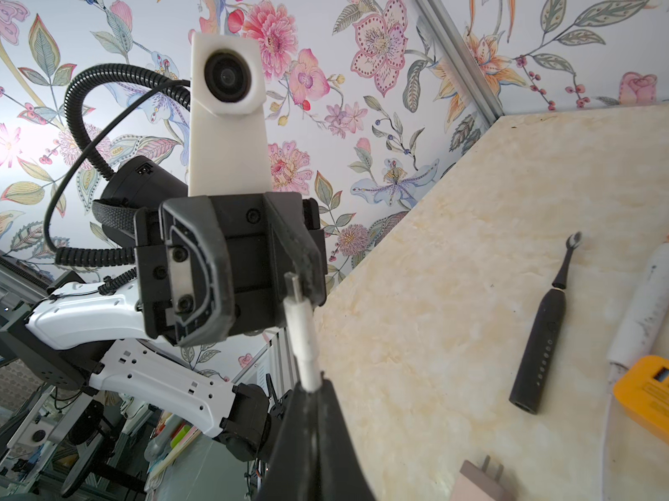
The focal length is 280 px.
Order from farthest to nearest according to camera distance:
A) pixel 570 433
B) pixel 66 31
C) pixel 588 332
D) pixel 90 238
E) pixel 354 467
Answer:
pixel 90 238
pixel 66 31
pixel 588 332
pixel 570 433
pixel 354 467

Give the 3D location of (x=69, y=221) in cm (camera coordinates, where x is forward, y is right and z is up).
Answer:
(57.9, -59.6, 6.0)

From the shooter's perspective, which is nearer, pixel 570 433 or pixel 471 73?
pixel 570 433

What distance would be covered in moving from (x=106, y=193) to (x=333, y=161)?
561 mm

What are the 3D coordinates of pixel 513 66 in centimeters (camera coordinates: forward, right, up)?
(58.2, 35.5, 34.6)

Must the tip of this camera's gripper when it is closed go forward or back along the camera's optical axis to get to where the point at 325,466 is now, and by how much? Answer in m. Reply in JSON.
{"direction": "back", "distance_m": 0.031}

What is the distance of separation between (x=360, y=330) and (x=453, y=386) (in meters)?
0.21

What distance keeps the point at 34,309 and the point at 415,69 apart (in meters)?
0.79

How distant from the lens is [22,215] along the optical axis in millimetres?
553

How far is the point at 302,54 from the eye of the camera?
1.955 ft

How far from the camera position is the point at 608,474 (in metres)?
0.26

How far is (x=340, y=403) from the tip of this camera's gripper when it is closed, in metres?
0.45

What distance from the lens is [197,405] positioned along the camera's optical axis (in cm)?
40.0

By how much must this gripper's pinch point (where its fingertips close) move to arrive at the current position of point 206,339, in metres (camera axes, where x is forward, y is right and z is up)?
(0.018, -0.047, 0.013)

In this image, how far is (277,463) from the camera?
6.4 centimetres

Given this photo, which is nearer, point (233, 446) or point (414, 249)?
point (233, 446)

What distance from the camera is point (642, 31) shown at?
0.40 meters

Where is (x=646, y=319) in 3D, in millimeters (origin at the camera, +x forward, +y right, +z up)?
(283, 282, -59)

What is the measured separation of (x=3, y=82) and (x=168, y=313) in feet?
2.39

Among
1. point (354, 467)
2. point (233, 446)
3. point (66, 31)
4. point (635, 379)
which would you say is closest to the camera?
point (354, 467)

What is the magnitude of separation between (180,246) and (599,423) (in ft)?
1.23

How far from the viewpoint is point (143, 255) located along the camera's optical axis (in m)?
0.13

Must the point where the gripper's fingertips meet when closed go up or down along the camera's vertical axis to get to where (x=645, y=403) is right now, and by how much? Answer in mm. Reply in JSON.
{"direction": "down", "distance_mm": 64}

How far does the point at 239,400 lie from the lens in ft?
1.47

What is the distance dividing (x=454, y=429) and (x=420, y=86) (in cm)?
65.5

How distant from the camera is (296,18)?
571 mm

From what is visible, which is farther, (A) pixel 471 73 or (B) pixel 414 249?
(A) pixel 471 73
